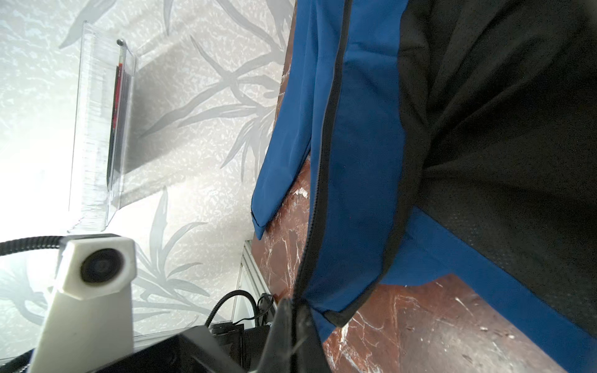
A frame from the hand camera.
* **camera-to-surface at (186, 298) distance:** 65.8 cm
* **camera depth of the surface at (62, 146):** 45.3 cm
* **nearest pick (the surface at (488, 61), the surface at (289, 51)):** The surface at (488, 61)
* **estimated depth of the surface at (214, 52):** 52.9 cm
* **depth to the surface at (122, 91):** 39.8 cm
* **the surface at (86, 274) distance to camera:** 12.8 cm
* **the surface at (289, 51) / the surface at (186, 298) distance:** 73.3 cm
